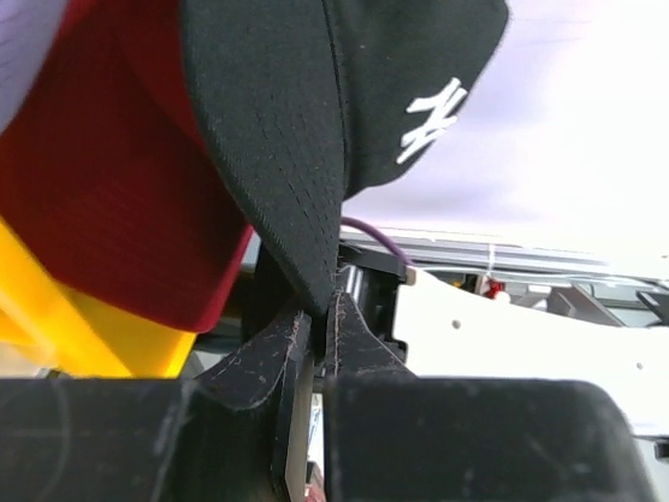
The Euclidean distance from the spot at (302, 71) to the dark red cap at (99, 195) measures 9 centimetres.
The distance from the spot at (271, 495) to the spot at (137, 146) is 15 centimetres.
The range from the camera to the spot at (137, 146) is 18 centimetres.
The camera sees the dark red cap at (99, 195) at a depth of 17 centimetres.
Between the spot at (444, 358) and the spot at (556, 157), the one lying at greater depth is the spot at (556, 157).
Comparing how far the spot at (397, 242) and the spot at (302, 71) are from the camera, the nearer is the spot at (302, 71).
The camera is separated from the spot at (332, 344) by 10 centimetres.
